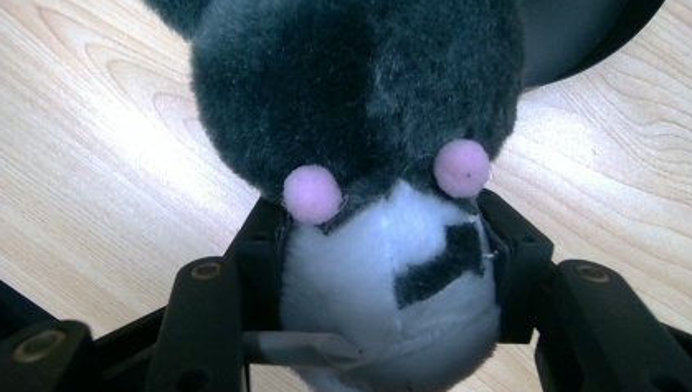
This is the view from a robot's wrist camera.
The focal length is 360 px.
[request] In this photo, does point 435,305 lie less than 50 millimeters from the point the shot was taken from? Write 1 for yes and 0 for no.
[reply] 0
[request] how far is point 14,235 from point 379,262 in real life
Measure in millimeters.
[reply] I'd say 236 millimeters.
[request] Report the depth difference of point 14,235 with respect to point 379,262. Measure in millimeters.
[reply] 133 millimeters farther.
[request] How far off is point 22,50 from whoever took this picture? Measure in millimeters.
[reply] It's roughly 193 millimeters from the lens.
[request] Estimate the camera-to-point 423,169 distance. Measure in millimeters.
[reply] That's 74 millimeters.
